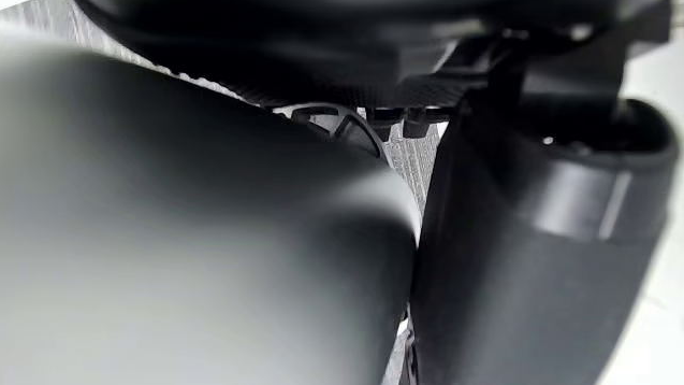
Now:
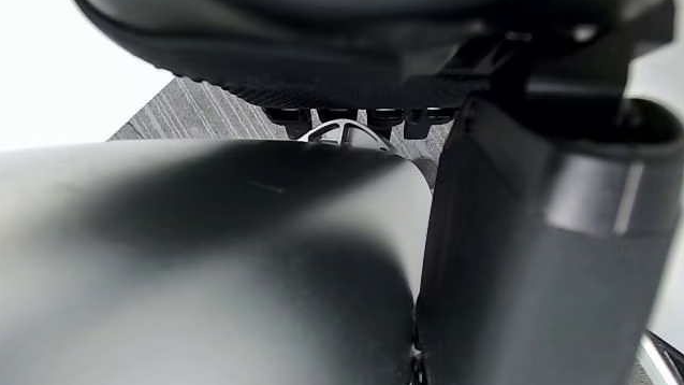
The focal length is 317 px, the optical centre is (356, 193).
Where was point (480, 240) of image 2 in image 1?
on the gripper
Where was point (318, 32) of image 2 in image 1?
on the gripper
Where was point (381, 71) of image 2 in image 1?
on the gripper
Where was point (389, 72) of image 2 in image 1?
on the gripper
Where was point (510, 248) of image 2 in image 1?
on the gripper
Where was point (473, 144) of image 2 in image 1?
on the gripper
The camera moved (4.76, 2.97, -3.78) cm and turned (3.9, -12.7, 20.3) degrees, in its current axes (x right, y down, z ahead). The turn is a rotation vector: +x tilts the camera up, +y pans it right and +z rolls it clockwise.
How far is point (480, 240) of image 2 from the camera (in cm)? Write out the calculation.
In image 1: it moves with the camera, so can't triangulate
Depth by eye ≈ 4.9 cm
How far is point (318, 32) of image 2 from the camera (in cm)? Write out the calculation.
In image 1: it moves with the camera, so can't triangulate
Depth by eye ≈ 4.9 cm
